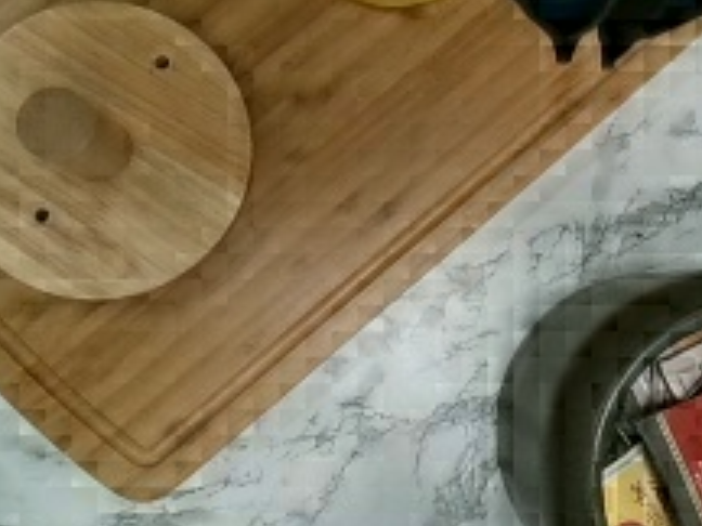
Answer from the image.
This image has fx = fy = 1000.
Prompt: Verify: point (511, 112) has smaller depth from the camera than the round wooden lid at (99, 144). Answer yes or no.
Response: no

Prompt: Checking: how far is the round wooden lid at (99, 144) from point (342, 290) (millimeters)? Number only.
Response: 142

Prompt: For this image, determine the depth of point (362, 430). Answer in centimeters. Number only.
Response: 52.1

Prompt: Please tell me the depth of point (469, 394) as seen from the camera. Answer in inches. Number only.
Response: 20.5

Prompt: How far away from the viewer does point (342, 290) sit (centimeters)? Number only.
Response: 50.5

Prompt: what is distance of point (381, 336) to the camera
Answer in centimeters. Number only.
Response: 52.2

